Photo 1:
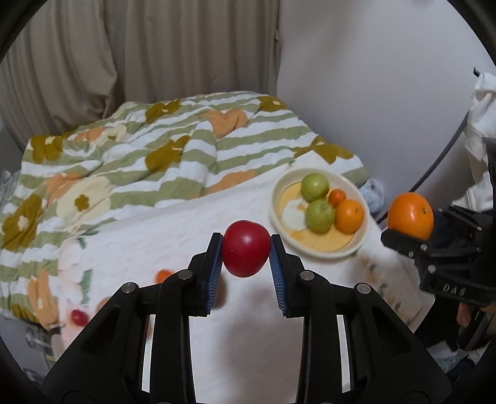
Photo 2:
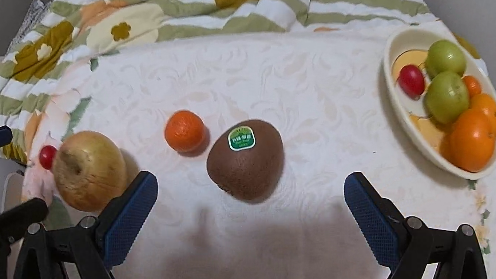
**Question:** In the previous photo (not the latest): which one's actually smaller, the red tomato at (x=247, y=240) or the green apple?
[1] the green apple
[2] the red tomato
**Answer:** [2] the red tomato

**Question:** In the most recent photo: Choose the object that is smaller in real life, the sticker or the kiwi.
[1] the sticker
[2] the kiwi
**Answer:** [1] the sticker

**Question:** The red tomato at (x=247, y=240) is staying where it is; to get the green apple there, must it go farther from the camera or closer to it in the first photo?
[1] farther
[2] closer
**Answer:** [2] closer

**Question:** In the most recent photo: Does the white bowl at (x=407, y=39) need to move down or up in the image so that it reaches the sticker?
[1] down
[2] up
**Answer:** [1] down

